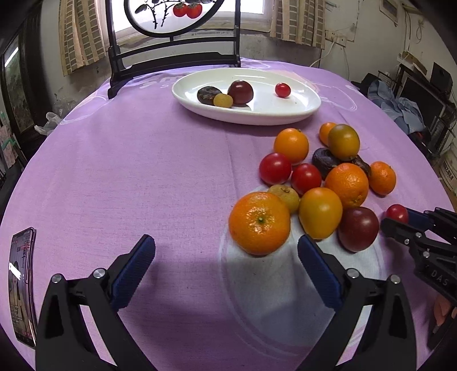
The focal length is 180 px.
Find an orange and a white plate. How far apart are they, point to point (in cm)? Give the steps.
Orange: at (259, 219), depth ≈ 10.5 cm
White plate: at (267, 99), depth ≈ 27.7 cm
Difference in the image plane ≈ 18.4 cm
Depth difference = 27.7 − 10.5 = 17.2 cm
Total distance = √(difference in the image plane² + depth difference²) = √(18.4² + 17.2²) = 25.2 cm
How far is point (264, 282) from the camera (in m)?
0.11
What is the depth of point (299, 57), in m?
0.83
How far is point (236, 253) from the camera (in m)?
0.12
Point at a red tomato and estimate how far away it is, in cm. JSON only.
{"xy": [275, 169], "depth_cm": 14.8}
